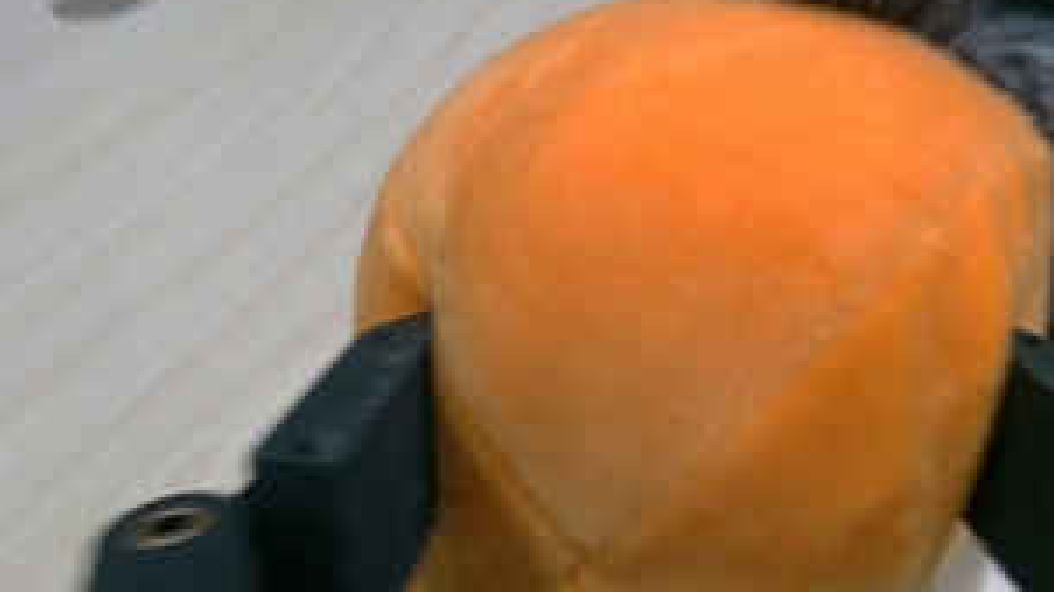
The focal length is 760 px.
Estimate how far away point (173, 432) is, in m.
0.210
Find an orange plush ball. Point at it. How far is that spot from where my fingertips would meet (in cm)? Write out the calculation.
Where the fingertips would meet: pixel (691, 362), depth ≈ 11.4 cm
Orange plush ball: pixel (712, 229), depth ≈ 7.7 cm
Forward = object depth - fingertip depth = 7.7 - 11.4 = -3.7 cm
Right of the fingertips ≈ -0.1 cm
Down from the fingertips ≈ -1.6 cm
Straight-line distance = √(forward² + right² + down²) = √((-3.7)² + (-0.1)² + (-1.6)²) = 4.0 cm
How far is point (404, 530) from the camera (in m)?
0.079
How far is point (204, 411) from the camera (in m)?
0.214
